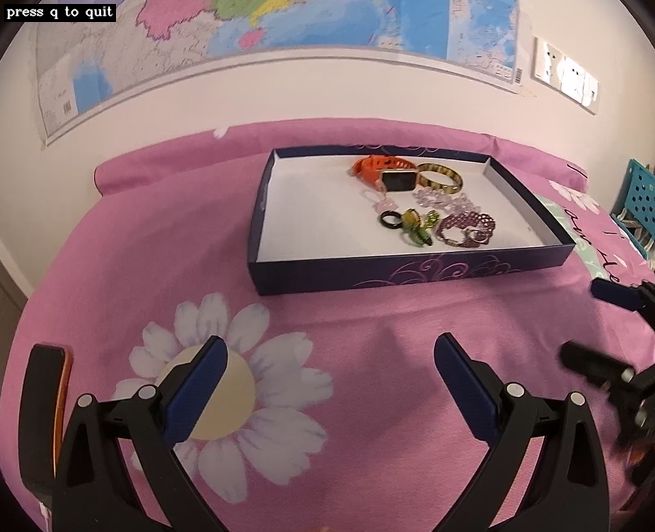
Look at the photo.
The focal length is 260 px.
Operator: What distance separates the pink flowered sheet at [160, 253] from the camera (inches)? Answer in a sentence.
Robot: The pink flowered sheet at [160, 253] sits about 7.8 inches away.
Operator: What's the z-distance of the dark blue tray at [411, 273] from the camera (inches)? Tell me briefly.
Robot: About 6.5 inches from the camera.
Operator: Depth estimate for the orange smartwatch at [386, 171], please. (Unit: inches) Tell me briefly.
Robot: 9.5 inches, roughly.
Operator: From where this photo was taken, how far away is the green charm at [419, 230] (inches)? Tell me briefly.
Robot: Somewhere near 8.0 inches.
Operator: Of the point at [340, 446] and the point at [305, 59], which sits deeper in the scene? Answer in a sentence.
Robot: The point at [305, 59] is further away.
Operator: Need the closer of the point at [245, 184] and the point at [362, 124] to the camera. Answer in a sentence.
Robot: It looks like the point at [245, 184] is nearer.
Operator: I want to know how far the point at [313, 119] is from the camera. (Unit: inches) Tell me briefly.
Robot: 12.7 inches.
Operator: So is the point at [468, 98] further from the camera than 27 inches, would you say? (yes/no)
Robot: no
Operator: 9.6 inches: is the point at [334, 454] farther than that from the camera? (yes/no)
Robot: no
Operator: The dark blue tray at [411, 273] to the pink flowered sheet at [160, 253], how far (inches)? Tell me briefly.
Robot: Just about 8.3 inches.
